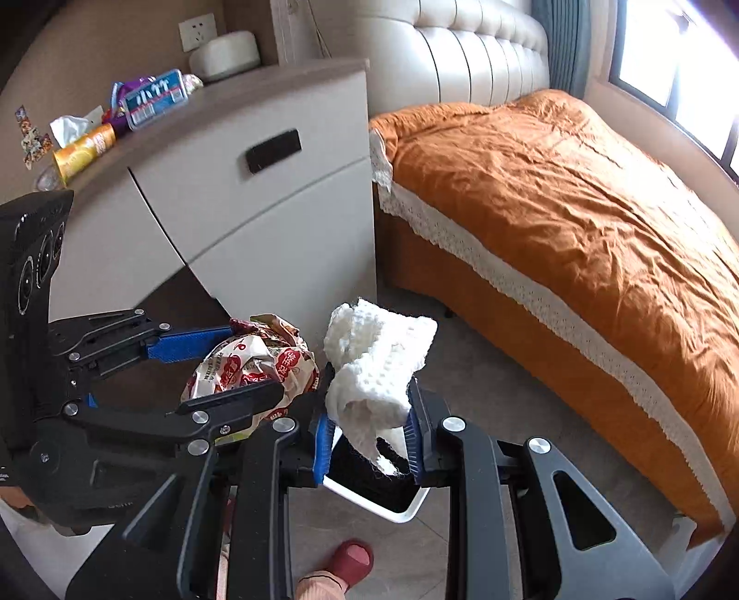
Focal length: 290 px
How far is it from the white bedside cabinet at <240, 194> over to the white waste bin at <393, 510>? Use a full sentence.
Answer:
Taking depth into account, the white bedside cabinet at <240, 194> and the white waste bin at <393, 510> are 54.5 cm apart.
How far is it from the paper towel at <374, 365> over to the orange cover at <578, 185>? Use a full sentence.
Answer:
Taking depth into account, the paper towel at <374, 365> and the orange cover at <578, 185> are 79.7 cm apart.
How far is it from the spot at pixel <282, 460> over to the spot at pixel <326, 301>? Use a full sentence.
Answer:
Taking depth into account, the spot at pixel <282, 460> and the spot at pixel <326, 301> are 52.4 cm apart.
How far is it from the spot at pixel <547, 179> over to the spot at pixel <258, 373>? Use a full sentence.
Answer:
Taking depth into account, the spot at pixel <547, 179> and the spot at pixel <258, 373> are 74.2 cm apart.
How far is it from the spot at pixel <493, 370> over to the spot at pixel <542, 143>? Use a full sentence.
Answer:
Taking depth into account, the spot at pixel <493, 370> and the spot at pixel <542, 143> are 76.1 cm apart.
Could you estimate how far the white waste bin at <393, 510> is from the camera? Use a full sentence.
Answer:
The distance from the camera to the white waste bin at <393, 510> is 40.1 cm.
